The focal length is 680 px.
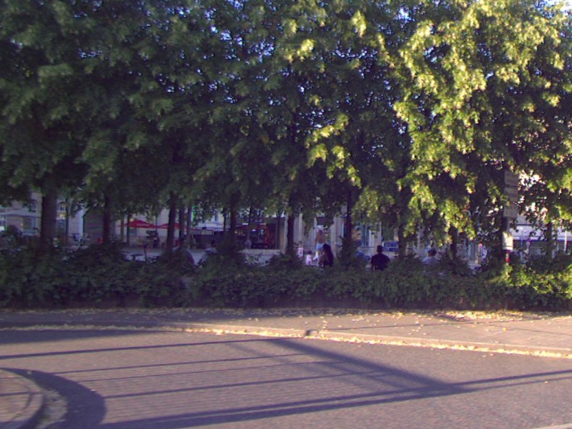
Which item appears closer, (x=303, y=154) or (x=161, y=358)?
(x=161, y=358)

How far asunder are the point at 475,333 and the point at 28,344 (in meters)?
6.50

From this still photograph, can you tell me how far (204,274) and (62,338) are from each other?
14.1 ft

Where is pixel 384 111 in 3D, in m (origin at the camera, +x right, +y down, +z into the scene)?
(2.05, -2.05, 14.03)

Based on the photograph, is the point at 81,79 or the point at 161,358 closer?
the point at 161,358

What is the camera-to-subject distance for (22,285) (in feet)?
43.4

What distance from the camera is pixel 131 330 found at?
34.8 ft

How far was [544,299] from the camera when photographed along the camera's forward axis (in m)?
15.3

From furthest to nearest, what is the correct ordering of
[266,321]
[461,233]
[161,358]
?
[461,233] → [266,321] → [161,358]

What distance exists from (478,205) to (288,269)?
4.42 m

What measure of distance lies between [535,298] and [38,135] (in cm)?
1105

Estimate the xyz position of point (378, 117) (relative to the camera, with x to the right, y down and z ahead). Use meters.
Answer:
(1.94, -1.91, 13.92)

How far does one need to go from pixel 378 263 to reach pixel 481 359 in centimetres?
909

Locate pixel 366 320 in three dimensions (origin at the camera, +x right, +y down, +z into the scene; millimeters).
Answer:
(1403, 1765, 11554)

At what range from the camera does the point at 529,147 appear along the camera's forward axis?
14.5m

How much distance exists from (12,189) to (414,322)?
774 cm

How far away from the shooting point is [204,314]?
39.1ft

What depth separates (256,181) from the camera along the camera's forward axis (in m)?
13.8

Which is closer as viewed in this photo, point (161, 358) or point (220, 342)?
point (161, 358)

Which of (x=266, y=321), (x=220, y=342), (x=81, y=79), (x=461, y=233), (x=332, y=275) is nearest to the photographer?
(x=220, y=342)

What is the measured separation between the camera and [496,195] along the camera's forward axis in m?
14.8

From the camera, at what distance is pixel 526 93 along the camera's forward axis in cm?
1399

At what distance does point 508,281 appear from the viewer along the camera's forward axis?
14.7m
